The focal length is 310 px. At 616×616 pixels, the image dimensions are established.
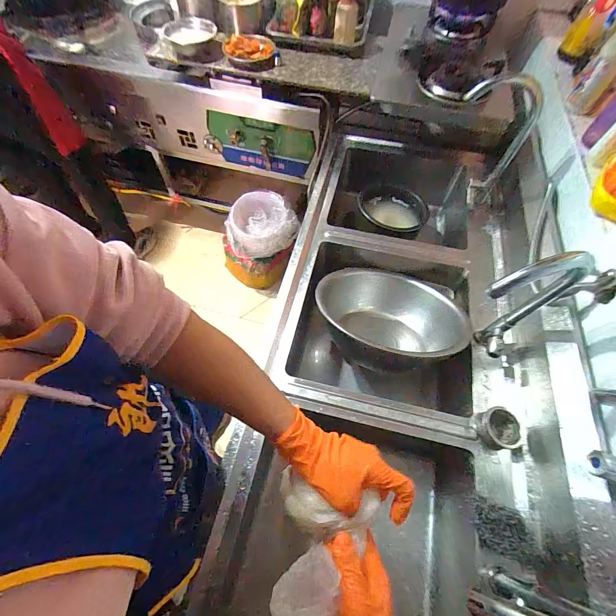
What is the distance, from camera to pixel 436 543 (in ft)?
2.284

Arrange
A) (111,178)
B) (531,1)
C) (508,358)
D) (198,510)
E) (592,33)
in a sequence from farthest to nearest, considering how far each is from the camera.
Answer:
(111,178) > (531,1) > (592,33) > (508,358) > (198,510)

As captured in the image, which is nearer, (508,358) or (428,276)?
(508,358)

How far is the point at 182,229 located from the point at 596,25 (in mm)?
2064

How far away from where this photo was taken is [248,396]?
14.09 inches

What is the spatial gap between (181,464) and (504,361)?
2.244 feet

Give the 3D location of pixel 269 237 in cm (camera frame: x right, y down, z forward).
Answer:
(-18.0, -33.5, 147.6)

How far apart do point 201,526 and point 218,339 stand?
0.314 meters

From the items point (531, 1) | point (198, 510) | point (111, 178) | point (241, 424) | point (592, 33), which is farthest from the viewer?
point (111, 178)

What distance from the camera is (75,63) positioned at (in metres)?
1.304

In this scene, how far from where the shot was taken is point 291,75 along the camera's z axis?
109.5 cm

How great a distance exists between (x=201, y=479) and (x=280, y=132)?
4.150 feet

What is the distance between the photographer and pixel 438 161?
1.149m

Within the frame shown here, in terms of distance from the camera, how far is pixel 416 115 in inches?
40.05

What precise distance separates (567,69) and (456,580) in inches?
55.98

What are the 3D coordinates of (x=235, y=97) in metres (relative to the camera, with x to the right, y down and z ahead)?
(-0.274, -0.802, 1.185)

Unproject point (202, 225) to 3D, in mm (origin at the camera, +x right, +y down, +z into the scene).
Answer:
(-693, -542, 2045)

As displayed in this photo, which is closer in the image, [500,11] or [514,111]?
[514,111]

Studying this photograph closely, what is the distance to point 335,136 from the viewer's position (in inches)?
47.13

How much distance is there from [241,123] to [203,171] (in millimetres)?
834

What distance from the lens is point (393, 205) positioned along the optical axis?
45.00 inches

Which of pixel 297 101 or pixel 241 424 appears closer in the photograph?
pixel 241 424

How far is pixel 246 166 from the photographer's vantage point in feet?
4.887
